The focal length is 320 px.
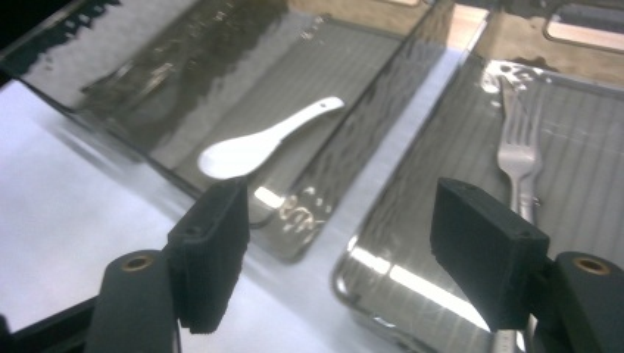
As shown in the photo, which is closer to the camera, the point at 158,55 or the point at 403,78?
the point at 403,78

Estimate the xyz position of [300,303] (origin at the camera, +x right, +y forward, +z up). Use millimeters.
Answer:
(-7, 214, -85)

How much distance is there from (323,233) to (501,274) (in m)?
0.170

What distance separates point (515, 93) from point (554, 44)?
44 millimetres

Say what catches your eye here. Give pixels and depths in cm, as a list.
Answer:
- white spoon (258, 146): 26.7 cm
- metal fork (518, 158): 23.4 cm

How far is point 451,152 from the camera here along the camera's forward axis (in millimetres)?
248

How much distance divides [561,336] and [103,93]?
0.297m

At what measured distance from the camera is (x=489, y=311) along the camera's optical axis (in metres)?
0.074

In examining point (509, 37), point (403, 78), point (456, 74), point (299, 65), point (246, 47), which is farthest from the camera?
point (299, 65)

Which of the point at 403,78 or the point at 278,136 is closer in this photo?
the point at 403,78

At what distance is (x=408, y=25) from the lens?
0.318m

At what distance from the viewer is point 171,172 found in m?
0.192

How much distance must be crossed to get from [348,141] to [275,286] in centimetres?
11.1

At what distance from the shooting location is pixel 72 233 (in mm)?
276

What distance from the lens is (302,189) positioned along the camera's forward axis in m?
0.179

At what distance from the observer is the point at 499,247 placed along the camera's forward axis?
7.1cm

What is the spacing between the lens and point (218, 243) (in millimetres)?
71

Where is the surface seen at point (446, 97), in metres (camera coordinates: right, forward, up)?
(0.082, 0.193, 0.048)
